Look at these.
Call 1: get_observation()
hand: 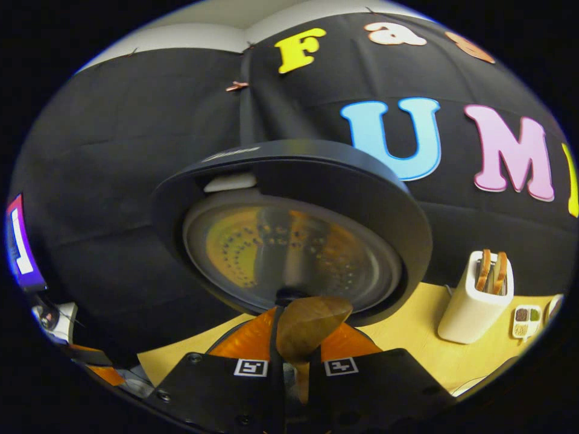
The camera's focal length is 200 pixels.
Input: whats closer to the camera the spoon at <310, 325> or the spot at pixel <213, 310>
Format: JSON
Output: {"result": "spoon at <310, 325>"}
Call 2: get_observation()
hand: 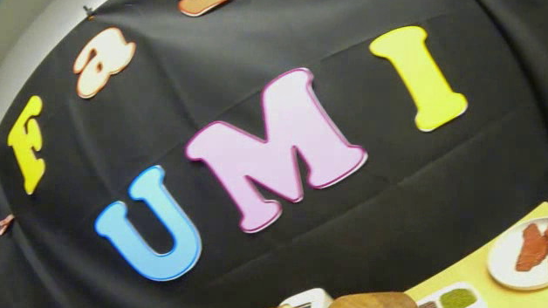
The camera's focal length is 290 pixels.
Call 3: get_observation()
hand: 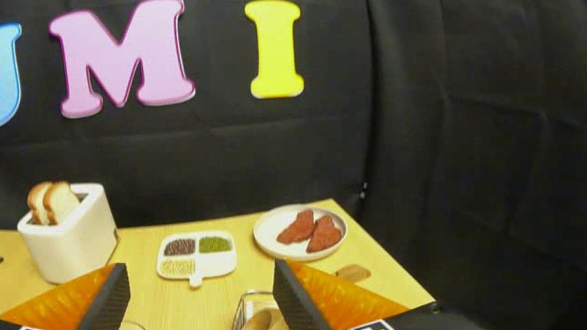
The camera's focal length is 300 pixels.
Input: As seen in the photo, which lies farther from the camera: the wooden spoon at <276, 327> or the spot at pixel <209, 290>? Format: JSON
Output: {"result": "spot at pixel <209, 290>"}
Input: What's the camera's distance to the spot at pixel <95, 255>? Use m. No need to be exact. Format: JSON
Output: {"result_m": 0.46}
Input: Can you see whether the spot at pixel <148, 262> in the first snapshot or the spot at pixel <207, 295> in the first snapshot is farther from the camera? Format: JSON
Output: {"result": "spot at pixel <207, 295> in the first snapshot"}
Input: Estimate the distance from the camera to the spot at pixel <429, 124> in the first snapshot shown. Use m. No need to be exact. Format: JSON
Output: {"result_m": 0.43}
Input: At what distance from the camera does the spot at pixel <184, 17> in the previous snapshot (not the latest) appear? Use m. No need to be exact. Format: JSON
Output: {"result_m": 0.70}
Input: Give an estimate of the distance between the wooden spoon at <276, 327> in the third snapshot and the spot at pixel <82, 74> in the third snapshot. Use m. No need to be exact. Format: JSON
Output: {"result_m": 0.74}
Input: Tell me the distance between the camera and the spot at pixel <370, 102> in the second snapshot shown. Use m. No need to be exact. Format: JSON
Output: {"result_m": 0.65}
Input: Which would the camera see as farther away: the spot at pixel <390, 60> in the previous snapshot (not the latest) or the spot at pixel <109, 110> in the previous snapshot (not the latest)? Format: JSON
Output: {"result": "spot at pixel <109, 110> in the previous snapshot (not the latest)"}
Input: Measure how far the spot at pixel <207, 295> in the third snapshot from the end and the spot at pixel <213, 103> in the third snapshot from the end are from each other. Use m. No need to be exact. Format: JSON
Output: {"result_m": 1.12}
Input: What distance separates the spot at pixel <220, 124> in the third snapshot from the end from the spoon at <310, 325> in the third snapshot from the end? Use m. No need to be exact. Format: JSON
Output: {"result_m": 1.04}
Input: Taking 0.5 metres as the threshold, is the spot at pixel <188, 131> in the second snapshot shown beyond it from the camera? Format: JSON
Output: {"result": true}
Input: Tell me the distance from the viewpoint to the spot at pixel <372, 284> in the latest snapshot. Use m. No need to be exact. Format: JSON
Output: {"result_m": 0.50}
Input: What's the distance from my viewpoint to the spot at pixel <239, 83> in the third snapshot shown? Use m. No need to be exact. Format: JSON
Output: {"result_m": 0.77}
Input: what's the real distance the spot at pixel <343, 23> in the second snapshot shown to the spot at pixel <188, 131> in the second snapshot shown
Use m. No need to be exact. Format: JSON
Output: {"result_m": 0.51}
